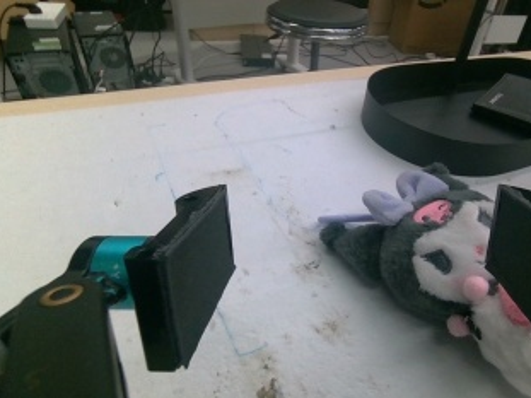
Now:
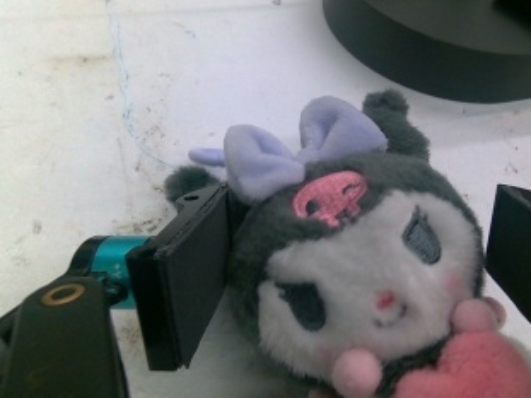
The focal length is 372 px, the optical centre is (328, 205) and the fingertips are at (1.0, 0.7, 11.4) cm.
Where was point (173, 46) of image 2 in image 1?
[280, 159]
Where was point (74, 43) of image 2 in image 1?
[217, 163]
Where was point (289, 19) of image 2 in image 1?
[345, 137]
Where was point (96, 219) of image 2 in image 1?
[279, 264]
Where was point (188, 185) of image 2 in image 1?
[337, 232]
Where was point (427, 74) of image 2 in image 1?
[449, 161]
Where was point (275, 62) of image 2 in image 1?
[348, 163]
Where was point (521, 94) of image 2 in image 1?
[508, 168]
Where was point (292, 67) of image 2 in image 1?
[360, 166]
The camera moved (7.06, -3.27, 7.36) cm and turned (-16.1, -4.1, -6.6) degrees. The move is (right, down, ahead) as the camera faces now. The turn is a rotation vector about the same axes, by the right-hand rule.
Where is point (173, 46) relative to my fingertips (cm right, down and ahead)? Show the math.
Same point in image 1: (280, 159)
Lens distortion: small
Without the rotation = (280, 159) rotated by (16.1, 4.1, 6.6) degrees = (317, 43)
Shift in x = 317 - 173 = 144 px
Pixels from centre = 317 - 328 = -11 px
Depth = (focal length * move right - pixels from centre * move ahead) / shift = (372 * 7.06 - (-11) * 7.36) / 144 = (2626.32 - (-80.96)) / 144 = 2707.28 / 144 = 18.8 cm
Right of the camera = (x - centre x) * depth / focal length = (173 - 328) * 18.8 / 372 = -7.8 cm
Down from the camera = (y - centre y) * depth / focal length = (46 - 205) * 18.8 / 372 = -8.0 cm
Offset = (right, down, depth) - fingertips = (-7.8, -8.0, 18.8) - (1.0, 0.7, 11.4) = (-8.8, -8.7, 7.4) cm
If I closed now, would that point be between the fingertips? no
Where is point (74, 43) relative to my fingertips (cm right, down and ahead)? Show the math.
Same point in image 1: (217, 163)
Lens distortion: small
Without the rotation = (217, 163) rotated by (16.1, 4.1, 6.6) degrees = (250, 41)
Shift in x = 250 - 74 = 176 px
Pixels from centre = 250 - 328 = -78 px
Depth = (focal length * move right - pixels from centre * move ahead) / shift = (372 * 7.06 - (-78) * 7.36) / 176 = (2626.32 - (-574.08)) / 176 = 3200.4 / 176 = 18.2 cm
Right of the camera ~ -12.6 cm
Down from the camera ~ -8.0 cm
Offset = (right, down, depth) - fingertips = (-12.6, -8.0, 18.2) - (1.0, 0.7, 11.4) = (-13.6, -8.7, 6.8) cm
If I closed now, would that point be between the fingertips? no
